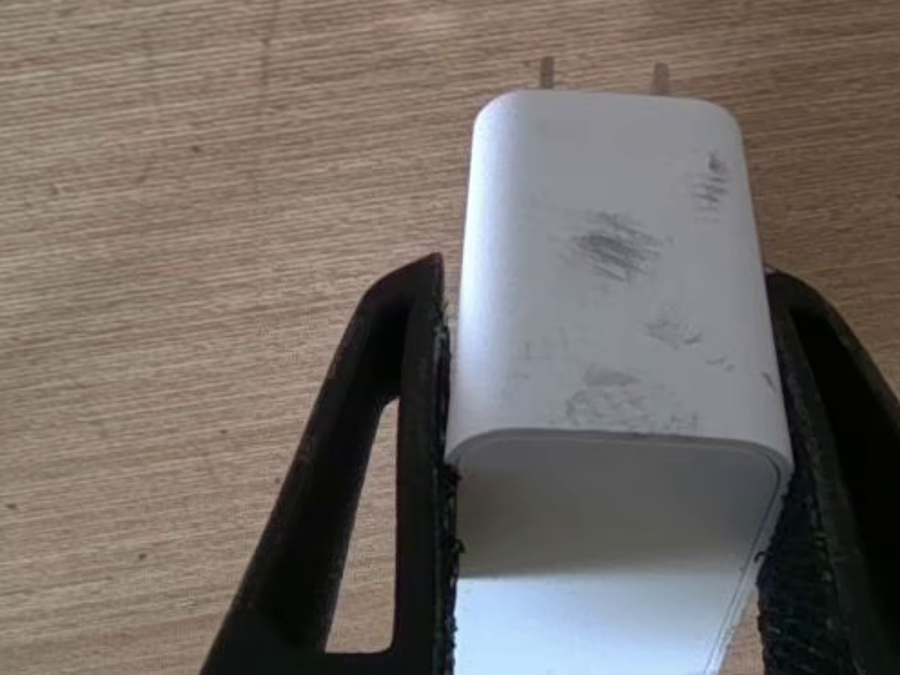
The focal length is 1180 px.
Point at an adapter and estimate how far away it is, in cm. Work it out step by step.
Pixel: (606, 265)
Edge pixels: (449, 412), (784, 412)
Size in pixels = 784 - 449 = 335 px
True size ~ 3.0 cm
Distance from the camera = focal length * true size / size in pixels = 1180 * 3.0 / 335 = 10.6 cm
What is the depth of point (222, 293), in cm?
15.2
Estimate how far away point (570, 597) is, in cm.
11.9
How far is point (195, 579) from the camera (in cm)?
17.3
